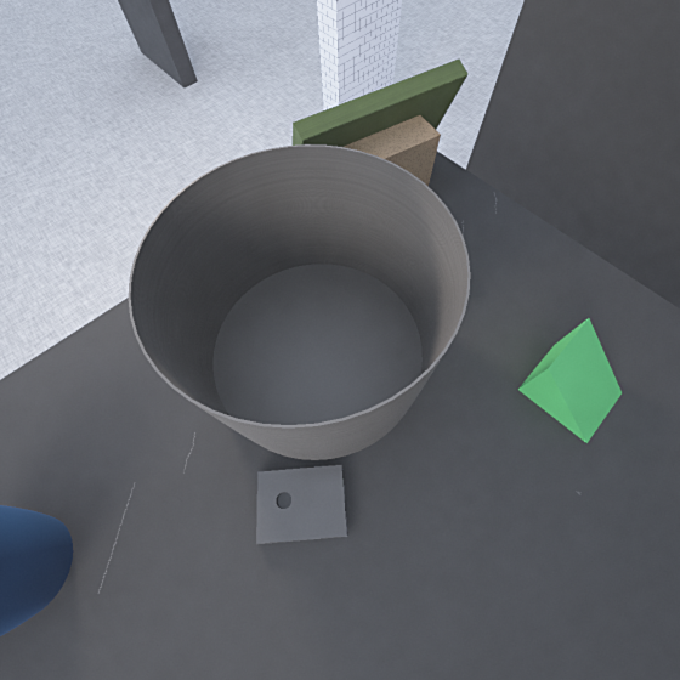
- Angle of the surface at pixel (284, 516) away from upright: 90 degrees
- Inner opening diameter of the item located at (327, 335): 18.2 cm
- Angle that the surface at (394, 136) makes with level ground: 0 degrees
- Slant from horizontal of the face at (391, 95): 20 degrees
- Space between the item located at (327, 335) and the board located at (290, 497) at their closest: 0.5 cm
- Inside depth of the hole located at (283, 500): 0.7 cm
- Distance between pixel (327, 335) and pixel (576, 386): 19.6 cm
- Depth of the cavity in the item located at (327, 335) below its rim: 12.4 cm
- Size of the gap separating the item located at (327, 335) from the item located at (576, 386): 7.9 cm
